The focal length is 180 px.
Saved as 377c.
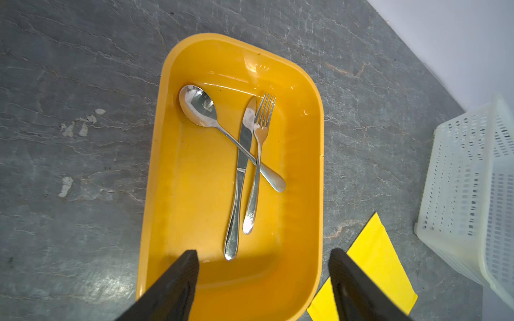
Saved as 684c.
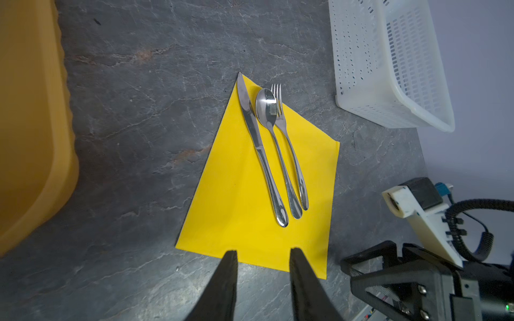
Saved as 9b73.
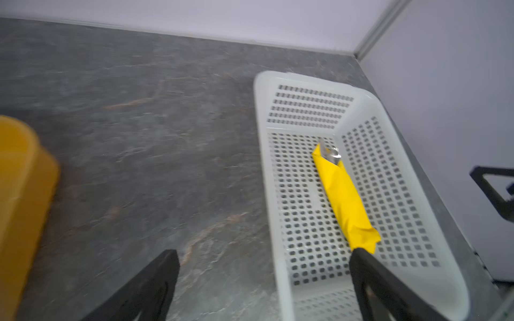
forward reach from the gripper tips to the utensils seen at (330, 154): 296 millimetres.
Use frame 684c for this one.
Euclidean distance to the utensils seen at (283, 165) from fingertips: 155 millimetres.
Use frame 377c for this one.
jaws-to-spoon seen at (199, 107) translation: 63 millimetres to the left; 46 millimetres up; 135 millimetres forward.
